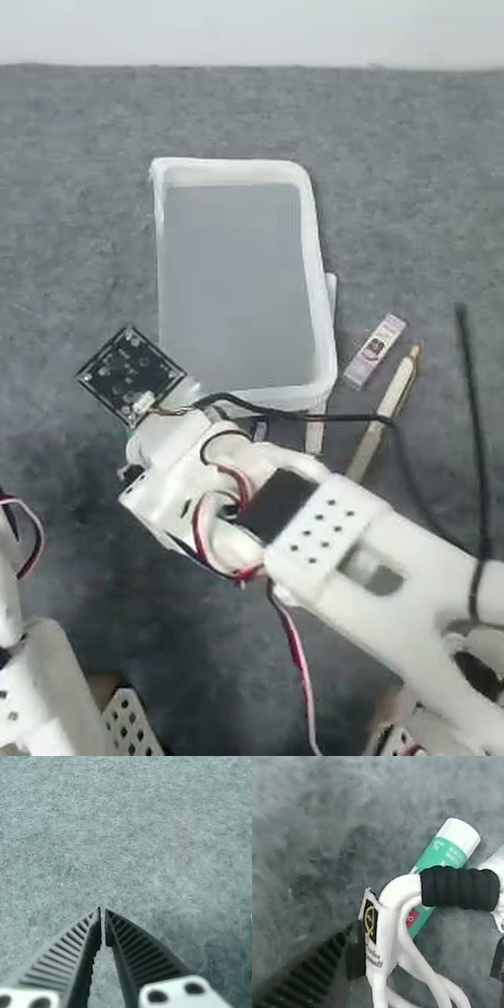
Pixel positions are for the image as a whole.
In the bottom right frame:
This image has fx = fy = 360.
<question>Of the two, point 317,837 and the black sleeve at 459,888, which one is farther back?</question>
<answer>Point 317,837.</answer>
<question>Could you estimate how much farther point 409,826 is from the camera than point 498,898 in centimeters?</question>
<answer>About 5.1cm.</answer>
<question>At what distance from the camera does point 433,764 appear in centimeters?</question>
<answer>About 19.5cm.</answer>
